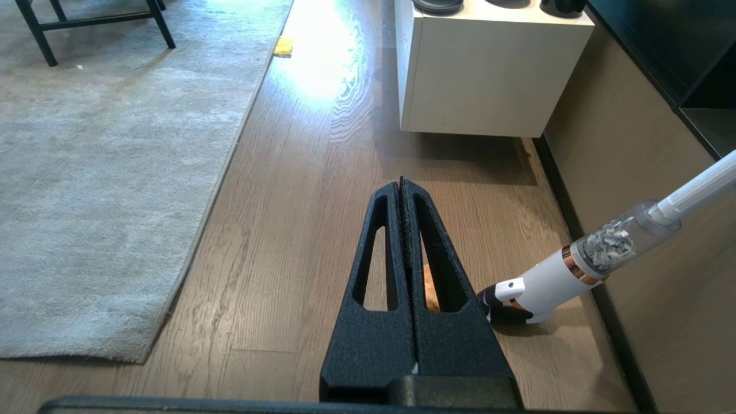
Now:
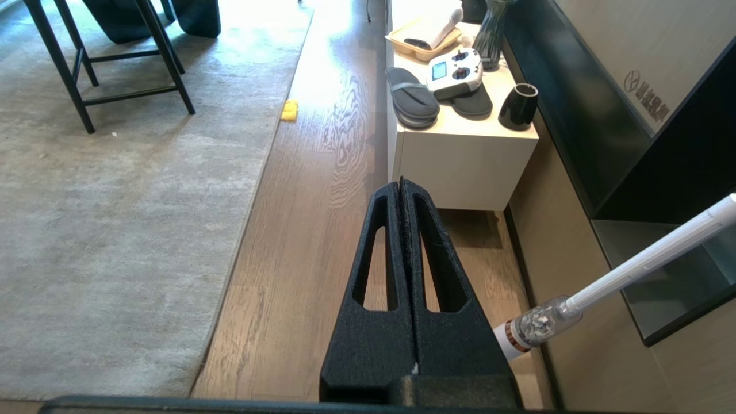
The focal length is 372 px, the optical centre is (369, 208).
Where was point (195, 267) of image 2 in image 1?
[166, 203]
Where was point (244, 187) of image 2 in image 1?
[229, 120]
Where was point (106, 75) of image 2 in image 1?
[75, 11]
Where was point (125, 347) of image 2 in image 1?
[73, 293]
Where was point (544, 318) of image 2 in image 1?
[623, 232]
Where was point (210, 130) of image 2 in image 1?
[192, 64]
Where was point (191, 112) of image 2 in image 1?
[170, 47]
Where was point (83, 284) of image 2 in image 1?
[27, 222]
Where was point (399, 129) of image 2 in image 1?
[416, 15]
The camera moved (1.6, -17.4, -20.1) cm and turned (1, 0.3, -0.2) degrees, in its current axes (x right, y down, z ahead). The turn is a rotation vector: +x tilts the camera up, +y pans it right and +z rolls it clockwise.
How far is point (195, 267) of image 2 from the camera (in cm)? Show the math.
Same point in image 1: (166, 203)
Lens distortion: small
With the camera's turn undone = (166, 203) rotated by (-1, -0.3, 0.2) degrees = (163, 209)
Shift in y = 209 − 267 = -58 px
Pixels from centre = 209 − 208 = 1 px
Depth = (focal length × move down − pixels from centre × move ahead) / shift = (372 × (-17.4) − 1 × (-20.1)) / (-58) = (-6472.8 − (-20.1)) / (-58) = -6452.7 / (-58) = 111.3 cm
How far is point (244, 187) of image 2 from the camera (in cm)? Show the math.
Same point in image 1: (229, 120)
Lens distortion: small
With the camera's turn undone = (229, 120) rotated by (-1, -0.3, 0.2) degrees = (228, 126)
Shift in y = 126 − 187 = -61 px
Pixels from centre = 126 − 208 = -82 px
Depth = (focal length × move down − pixels from centre × move ahead) / shift = (372 × (-17.4) − (-82) × (-20.1)) / (-61) = (-6472.8 − 1648.2) / (-61) = -8121 / (-61) = 133.1 cm
